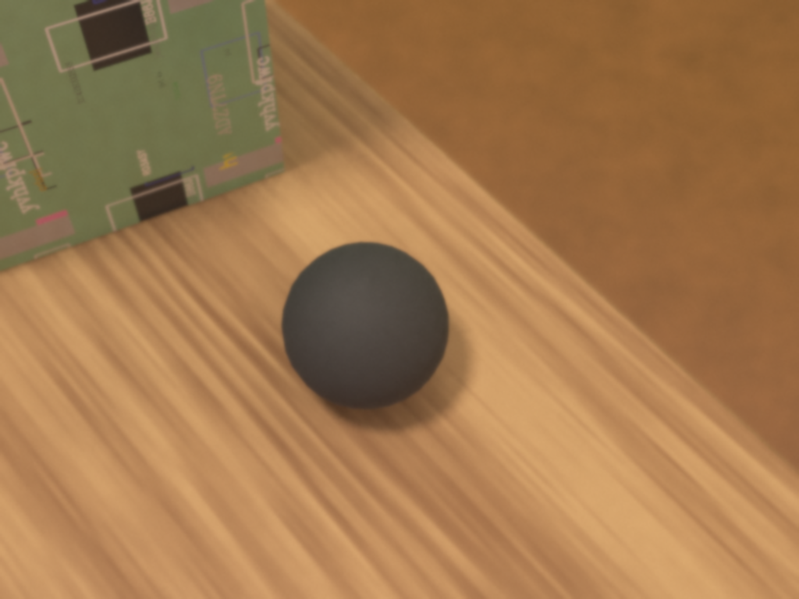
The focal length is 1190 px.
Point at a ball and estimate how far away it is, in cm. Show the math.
Location: (365, 325)
Endpoints: (281, 325), (449, 325)
Span in the image = 449 - 281 = 168 px
True span ≈ 4.3 cm
Depth = focal length * true span / span in the image = 1190 * 4.3 / 168 = 30.5 cm
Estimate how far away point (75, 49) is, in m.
0.290
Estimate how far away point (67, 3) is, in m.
0.278
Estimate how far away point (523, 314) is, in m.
0.341
